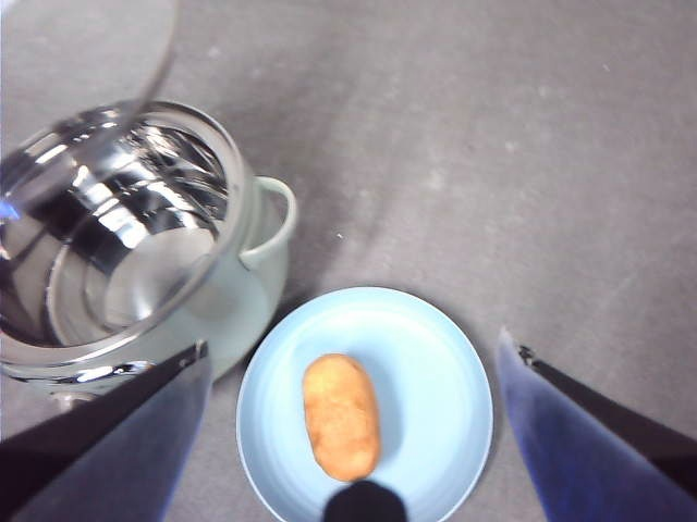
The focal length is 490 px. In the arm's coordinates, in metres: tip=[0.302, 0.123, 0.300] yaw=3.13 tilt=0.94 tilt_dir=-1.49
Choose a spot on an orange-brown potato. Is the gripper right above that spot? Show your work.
Orange-brown potato: pixel (341, 415)
Spot straight below the gripper: (399, 495)
Offset right in the picture ~ -0.038 m
Offset up in the picture ~ 0.045 m
Picture right, in the arm's axes = (cos(yaw), sin(yaw)) = (cos(3.13), sin(3.13)) = (-1.000, 0.012)
Picture up, in the arm's axes = (-sin(yaw), cos(yaw)) = (-0.012, -1.000)
Move = offset right * picture right + offset up * picture up = -0.038 * (-1.000, 0.012) + 0.045 * (-0.012, -1.000) = (0.037, -0.045) m
Target = tip + move = (0.302, 0.123) + (0.037, -0.045) = (0.339, 0.078) m
Distance to move = sqrt(0.037**2 + (-0.045)**2) = 0.058 m
Lined up (within 0.02 m)? 0.058 >= 0.02, so no
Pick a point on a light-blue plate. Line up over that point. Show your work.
Light-blue plate: pixel (436, 370)
Spot straight below the gripper: (399, 495)
Offset right in the picture ~ 0.034 m
Offset up in the picture ~ 0.093 m
Picture right, in the arm's axes = (cos(yaw), sin(yaw)) = (cos(3.13), sin(3.13)) = (-1.000, 0.012)
Picture up, in the arm's axes = (-sin(yaw), cos(yaw)) = (-0.012, -1.000)
Move = offset right * picture right + offset up * picture up = 0.034 * (-1.000, 0.012) + 0.093 * (-0.012, -1.000) = (-0.035, -0.093) m
Target = tip + move = (0.302, 0.123) + (-0.035, -0.093) = (0.267, 0.030) m
Distance to move = sqrt((-0.035)**2 + (-0.093)**2) = 0.099 m
Lined up before the move (within 0.02 m)? 0.099 >= 0.02, so no
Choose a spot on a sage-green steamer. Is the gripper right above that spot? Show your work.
Sage-green steamer: pixel (256, 287)
Spot straight below the gripper: (399, 495)
Offset right in the picture ~ -0.106 m
Offset up in the picture ~ 0.141 m
Picture right, in the arm's axes = (cos(yaw), sin(yaw)) = (cos(3.13), sin(3.13)) = (-1.000, 0.012)
Picture up, in the arm's axes = (-sin(yaw), cos(yaw)) = (-0.012, -1.000)
Move = offset right * picture right + offset up * picture up = -0.106 * (-1.000, 0.012) + 0.141 * (-0.012, -1.000) = (0.104, -0.142) m
Target = tip + move = (0.302, 0.123) + (0.104, -0.142) = (0.406, -0.019) m
Distance to move = sqrt(0.104**2 + (-0.142)**2) = 0.176 m
Lined up (within 0.02 m)? 0.176 >= 0.02, so no
